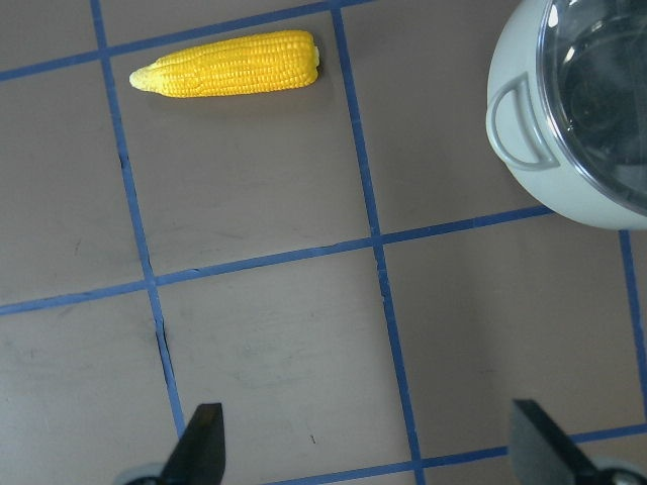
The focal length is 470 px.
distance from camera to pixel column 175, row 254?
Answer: ~48.4 cm
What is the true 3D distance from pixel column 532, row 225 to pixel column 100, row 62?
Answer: ~46.6 cm
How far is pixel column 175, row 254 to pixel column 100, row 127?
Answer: ~15.1 cm
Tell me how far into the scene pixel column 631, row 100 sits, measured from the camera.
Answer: ~40.4 cm
